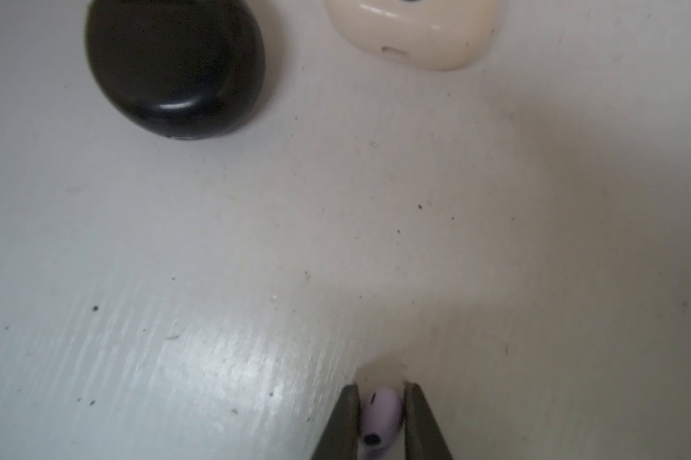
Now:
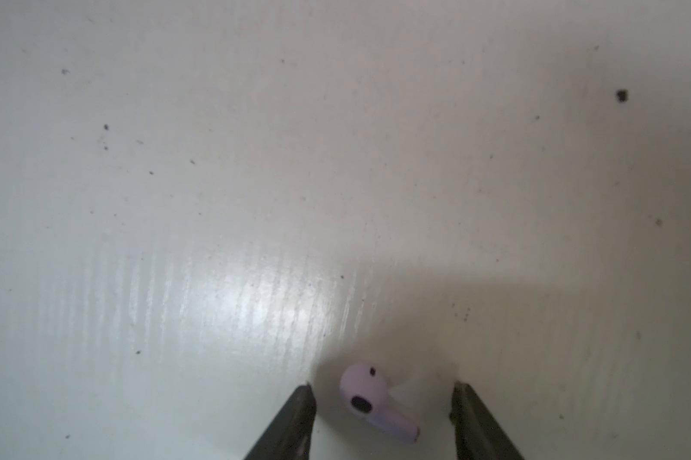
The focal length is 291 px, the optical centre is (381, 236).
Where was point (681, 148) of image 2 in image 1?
out of view
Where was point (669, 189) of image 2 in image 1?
out of view
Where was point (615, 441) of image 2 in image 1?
out of view
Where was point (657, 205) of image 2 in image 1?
out of view
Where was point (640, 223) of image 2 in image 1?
out of view
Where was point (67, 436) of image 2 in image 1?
out of view
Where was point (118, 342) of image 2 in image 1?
out of view
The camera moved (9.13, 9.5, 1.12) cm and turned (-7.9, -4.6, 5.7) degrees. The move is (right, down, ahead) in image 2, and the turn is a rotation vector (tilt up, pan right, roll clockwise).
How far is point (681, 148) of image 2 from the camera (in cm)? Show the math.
Match in image 1: out of view, so can't triangulate
Depth ~ 8.6 cm
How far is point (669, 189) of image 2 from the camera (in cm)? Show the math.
Match in image 1: out of view, so can't triangulate
Depth ~ 8.7 cm
